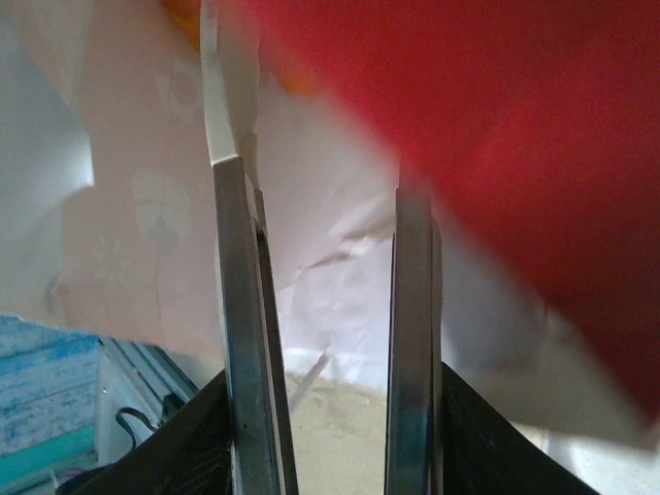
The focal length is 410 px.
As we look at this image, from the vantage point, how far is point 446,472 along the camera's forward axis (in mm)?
79

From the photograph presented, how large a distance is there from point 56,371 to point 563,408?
0.635 meters

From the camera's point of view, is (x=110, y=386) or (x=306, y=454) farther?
(x=110, y=386)

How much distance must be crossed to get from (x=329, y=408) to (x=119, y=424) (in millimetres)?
395

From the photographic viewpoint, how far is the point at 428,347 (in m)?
0.078

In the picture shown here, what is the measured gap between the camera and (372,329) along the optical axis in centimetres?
24.9

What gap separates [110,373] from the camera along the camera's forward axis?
57.1 cm

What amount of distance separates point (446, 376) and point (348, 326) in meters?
0.184

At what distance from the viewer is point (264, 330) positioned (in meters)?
0.083

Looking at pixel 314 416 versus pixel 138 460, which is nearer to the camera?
pixel 138 460

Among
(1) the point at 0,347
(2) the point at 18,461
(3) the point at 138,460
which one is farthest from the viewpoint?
(2) the point at 18,461

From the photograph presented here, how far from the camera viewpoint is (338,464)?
11.00 inches

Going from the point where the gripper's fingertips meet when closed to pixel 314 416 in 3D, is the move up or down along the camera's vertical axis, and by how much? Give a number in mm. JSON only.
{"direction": "down", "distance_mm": 92}

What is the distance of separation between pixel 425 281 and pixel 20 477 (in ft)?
2.468

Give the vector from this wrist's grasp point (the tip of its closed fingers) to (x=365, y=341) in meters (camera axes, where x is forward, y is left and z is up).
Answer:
(0.159, -0.021, -0.028)

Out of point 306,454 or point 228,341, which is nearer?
point 228,341

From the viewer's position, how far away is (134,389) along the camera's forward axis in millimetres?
518

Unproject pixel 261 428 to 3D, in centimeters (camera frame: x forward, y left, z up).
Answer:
(7.5, 1.3, -3.4)

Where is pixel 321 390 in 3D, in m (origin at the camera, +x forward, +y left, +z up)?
(0.286, 0.006, -0.103)

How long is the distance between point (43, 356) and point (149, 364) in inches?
7.21

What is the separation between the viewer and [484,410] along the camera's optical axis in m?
0.068

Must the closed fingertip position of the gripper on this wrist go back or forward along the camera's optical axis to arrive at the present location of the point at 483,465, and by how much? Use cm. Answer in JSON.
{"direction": "back", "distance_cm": 3.6}

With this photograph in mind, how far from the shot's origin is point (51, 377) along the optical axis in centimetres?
56.2

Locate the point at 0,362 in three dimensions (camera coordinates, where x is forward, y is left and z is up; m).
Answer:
(0.508, 0.419, -0.149)

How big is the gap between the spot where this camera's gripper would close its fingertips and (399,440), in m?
0.025

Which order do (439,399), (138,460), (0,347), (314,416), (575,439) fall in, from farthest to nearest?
(0,347) → (314,416) → (575,439) → (439,399) → (138,460)
